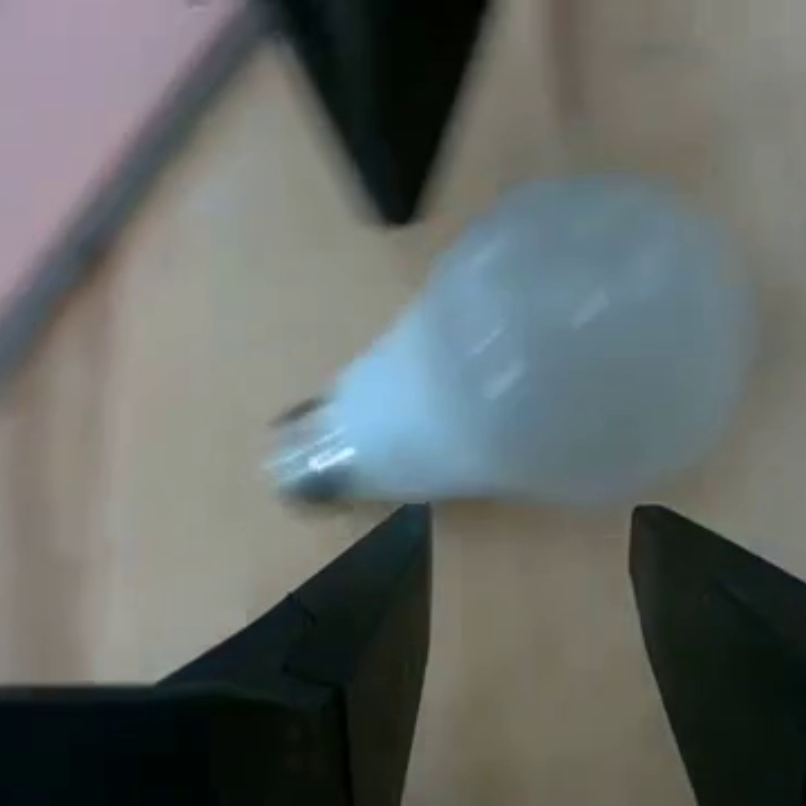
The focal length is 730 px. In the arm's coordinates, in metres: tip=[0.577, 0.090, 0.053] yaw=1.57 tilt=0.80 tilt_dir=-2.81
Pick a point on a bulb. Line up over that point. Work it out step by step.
Bulb: at (529, 370)
Where the gripper would land: (582, 578)
Gap right in the picture ~ 0.002 m
Gap up in the picture ~ 0.024 m
Picture right, in the arm's axes = (cos(yaw), sin(yaw)) = (cos(1.57), sin(1.57)) = (0.001, 1.000)
Picture up, in the arm's axes = (-sin(yaw), cos(yaw)) = (-1.000, 0.001)
Move = gap right * picture right + gap up * picture up = 0.002 * (0.001, 1.000) + 0.024 * (-1.000, 0.001) = (-0.024, 0.002) m
New position = tip + move = (0.577, 0.090) + (-0.024, 0.002) = (0.553, 0.092) m
Length of the move = sqrt((-0.024)**2 + 0.002**2) = 0.024 m
Lined up to begin with (within 0.02 m)? 0.024 >= 0.02, so no
